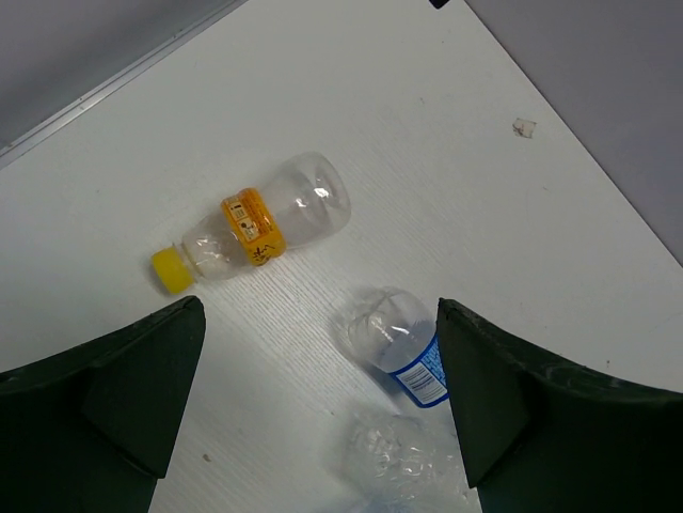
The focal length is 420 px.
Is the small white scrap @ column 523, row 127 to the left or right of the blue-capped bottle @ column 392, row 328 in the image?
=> Right.
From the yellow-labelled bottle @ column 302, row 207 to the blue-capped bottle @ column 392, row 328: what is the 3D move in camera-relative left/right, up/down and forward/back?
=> Right by 6.7 centimeters, down by 9.0 centimeters, forward by 0.5 centimeters.
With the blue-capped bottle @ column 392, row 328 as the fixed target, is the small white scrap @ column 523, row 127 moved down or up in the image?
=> Down.
